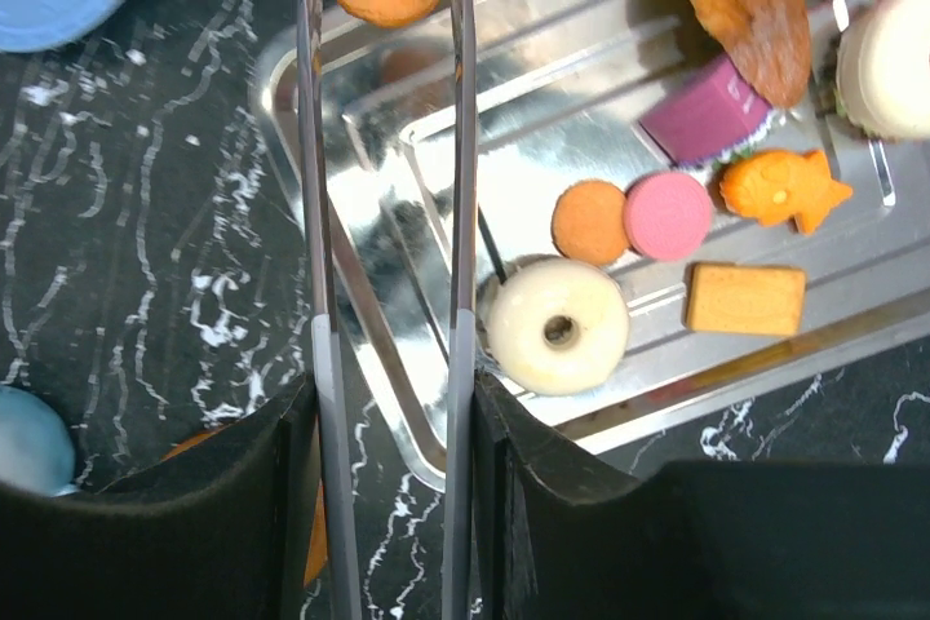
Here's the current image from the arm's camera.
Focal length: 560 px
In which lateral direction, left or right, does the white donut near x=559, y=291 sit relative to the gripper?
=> I'd say right.
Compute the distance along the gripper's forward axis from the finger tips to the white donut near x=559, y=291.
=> Around 9.6 cm to go.
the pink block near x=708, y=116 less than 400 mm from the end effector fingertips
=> yep
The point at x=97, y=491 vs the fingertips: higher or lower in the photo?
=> In the photo, the point at x=97, y=491 appears lower than the fingertips.
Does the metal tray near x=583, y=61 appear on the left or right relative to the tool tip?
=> Right, no doubt.
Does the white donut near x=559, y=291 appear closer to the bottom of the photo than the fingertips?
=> Nope.
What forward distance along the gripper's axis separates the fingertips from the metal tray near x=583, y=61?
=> About 18.9 cm, forward only.
